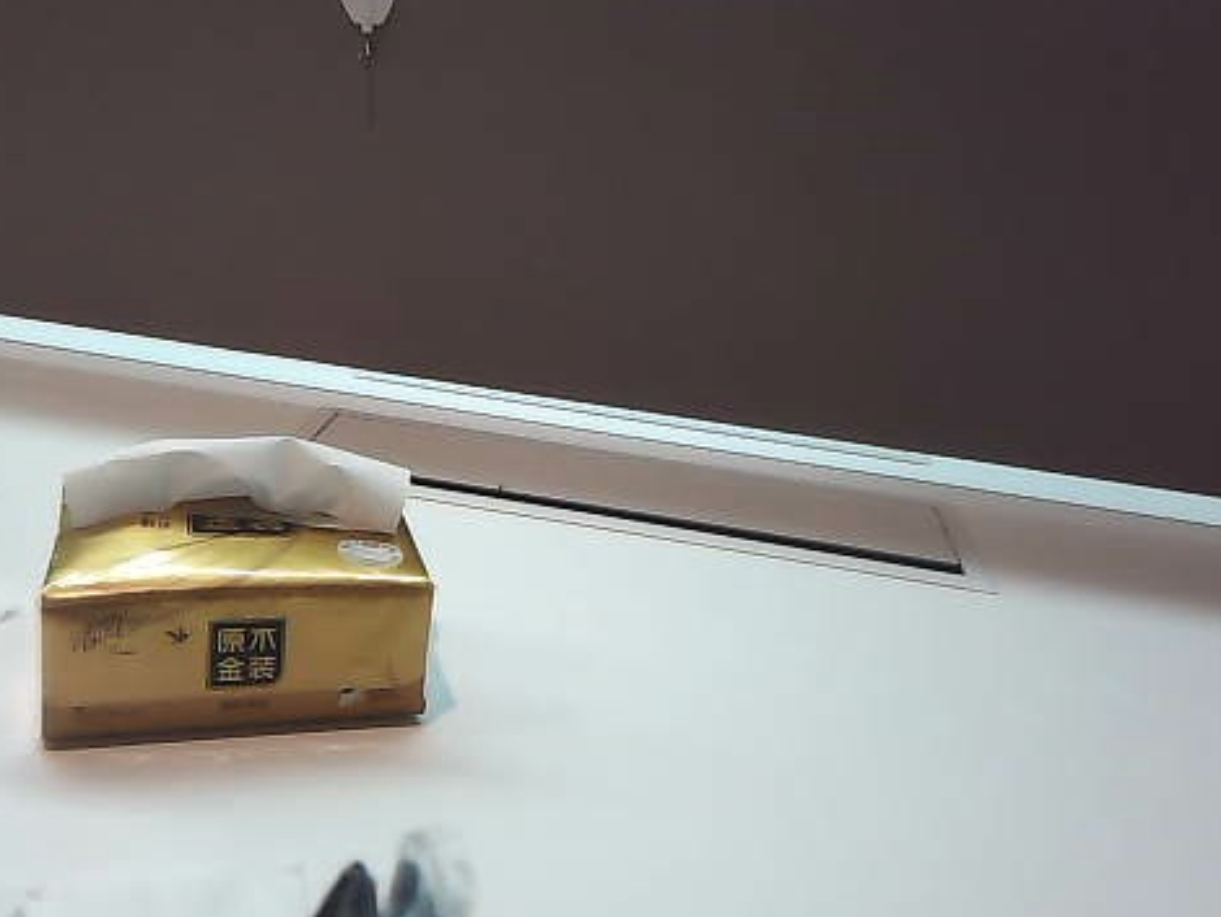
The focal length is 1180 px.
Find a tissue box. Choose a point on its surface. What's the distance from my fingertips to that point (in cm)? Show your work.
Where the fingertips would meet: pixel (387, 879), depth ~ 9.6 cm
Tissue box: pixel (219, 616), depth ~ 40.9 cm
Ahead = object depth - fingertip depth = 40.9 - 9.6 = 31.3 cm
Right of the fingertips ~ -8.7 cm
Down from the fingertips ~ 3.1 cm
Straight-line distance = sqrt(ahead**2 + right**2 + down**2) = sqrt(31.3**2 + (-8.7)**2 + 3.1**2) = 32.6 cm
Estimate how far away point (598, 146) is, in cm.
69.7
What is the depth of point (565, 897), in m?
0.365
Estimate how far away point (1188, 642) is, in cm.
57.2
